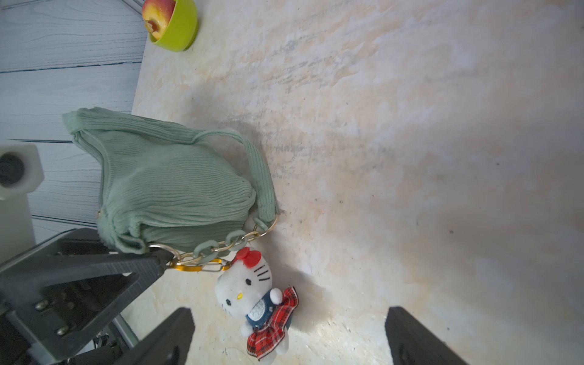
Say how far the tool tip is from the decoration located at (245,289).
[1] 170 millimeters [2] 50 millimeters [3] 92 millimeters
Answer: [3] 92 millimeters
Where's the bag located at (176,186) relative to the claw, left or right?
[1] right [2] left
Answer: [2] left
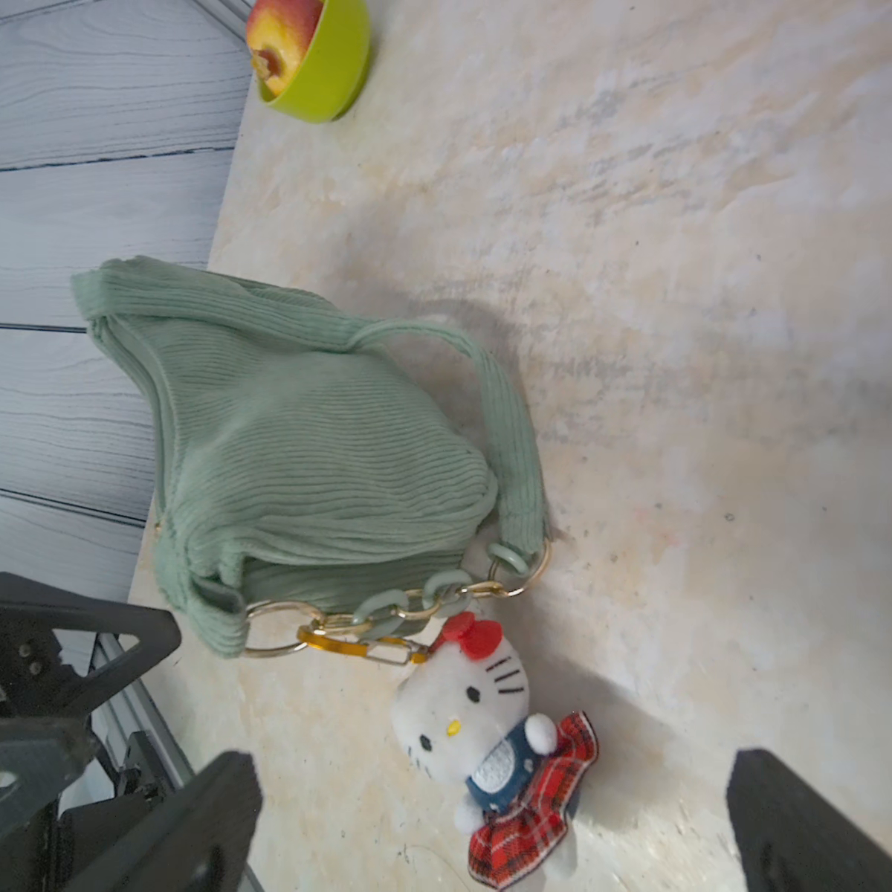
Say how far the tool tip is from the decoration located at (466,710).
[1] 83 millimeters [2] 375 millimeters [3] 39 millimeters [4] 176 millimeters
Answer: [1] 83 millimeters
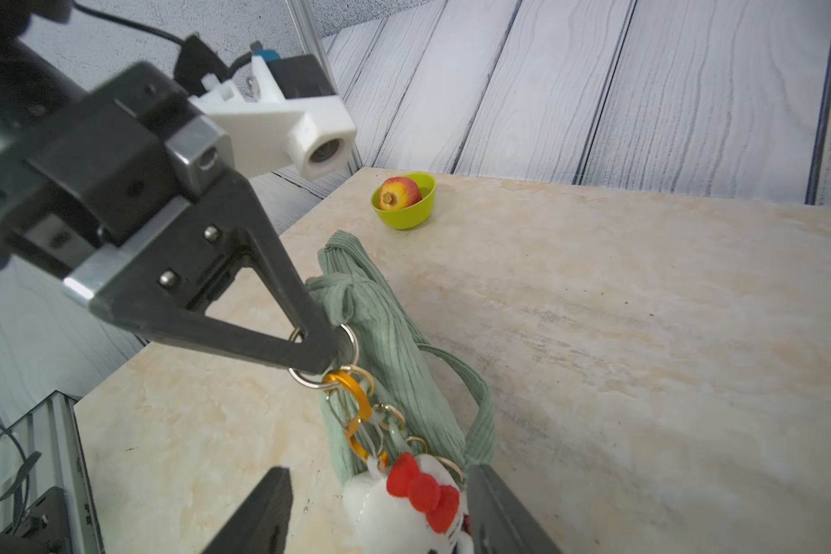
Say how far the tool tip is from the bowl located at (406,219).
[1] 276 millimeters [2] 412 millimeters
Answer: [2] 412 millimeters
